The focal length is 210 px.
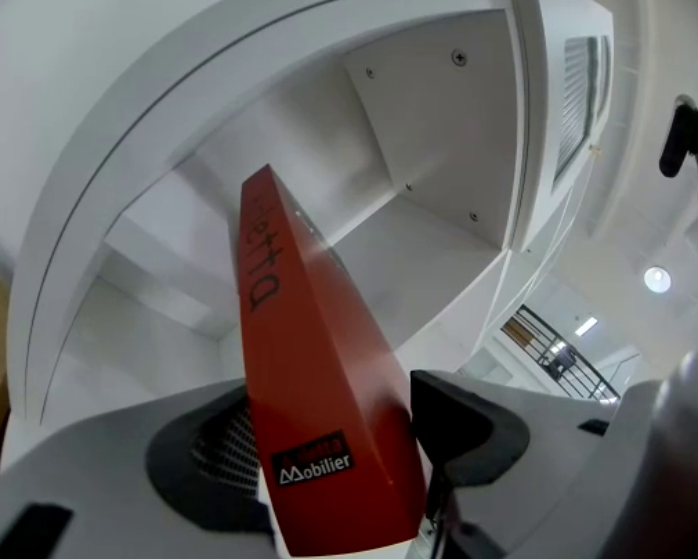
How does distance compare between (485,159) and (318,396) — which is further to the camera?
(485,159)

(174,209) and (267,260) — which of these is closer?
(267,260)

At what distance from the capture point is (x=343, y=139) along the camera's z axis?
0.29 meters

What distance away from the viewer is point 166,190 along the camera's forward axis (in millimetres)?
206

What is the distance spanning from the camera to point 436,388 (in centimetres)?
6.9

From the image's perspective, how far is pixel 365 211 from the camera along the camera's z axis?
39.5 centimetres

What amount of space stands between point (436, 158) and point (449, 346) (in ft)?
2.61

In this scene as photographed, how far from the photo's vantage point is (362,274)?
31.7cm

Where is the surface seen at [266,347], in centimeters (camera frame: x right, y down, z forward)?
(-3.0, 2.5, 7.2)

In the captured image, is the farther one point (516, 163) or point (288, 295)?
point (516, 163)

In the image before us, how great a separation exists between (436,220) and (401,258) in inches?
3.42

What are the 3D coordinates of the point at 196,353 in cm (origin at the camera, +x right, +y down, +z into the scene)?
(-26.8, 13.3, 30.9)

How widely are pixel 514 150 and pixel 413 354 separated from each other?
853 millimetres

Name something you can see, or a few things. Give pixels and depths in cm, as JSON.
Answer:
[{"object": "book", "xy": [304, 350], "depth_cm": 6.6}]

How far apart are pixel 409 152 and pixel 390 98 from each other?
0.08 m

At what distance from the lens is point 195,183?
0.729 feet

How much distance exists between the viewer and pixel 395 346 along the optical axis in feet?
0.78

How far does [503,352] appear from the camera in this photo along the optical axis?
339.5 cm
